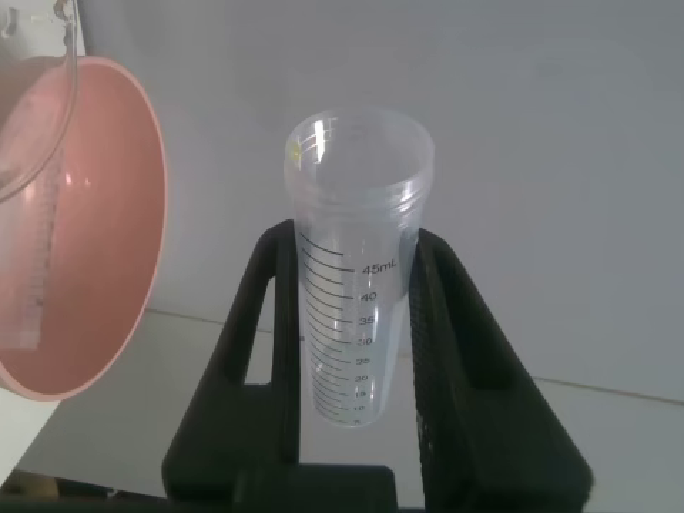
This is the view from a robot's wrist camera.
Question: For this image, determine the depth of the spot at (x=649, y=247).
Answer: 0.344 m

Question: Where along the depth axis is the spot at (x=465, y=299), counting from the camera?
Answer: 0.099 m

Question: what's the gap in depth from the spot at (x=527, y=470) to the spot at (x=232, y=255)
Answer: 0.307 m

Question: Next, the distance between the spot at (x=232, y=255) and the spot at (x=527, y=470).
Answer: 0.330 m

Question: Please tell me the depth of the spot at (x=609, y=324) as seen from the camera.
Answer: 0.388 m

